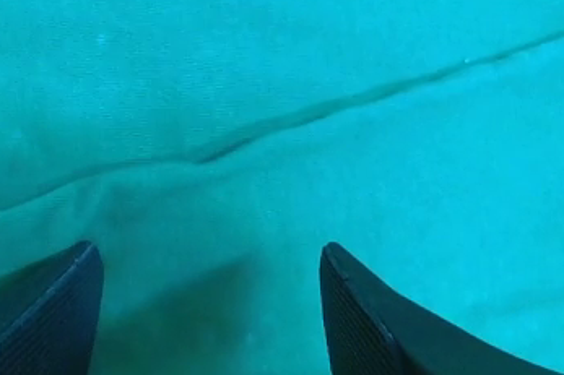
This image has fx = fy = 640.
Measured sideways from the fingers, the position of the green cloth at (220, 28) is 3 millimeters to the right.
Projected onto the approach axis, the distance from the fingertips to the green cloth at (220, 28) comes to 57 millimeters.
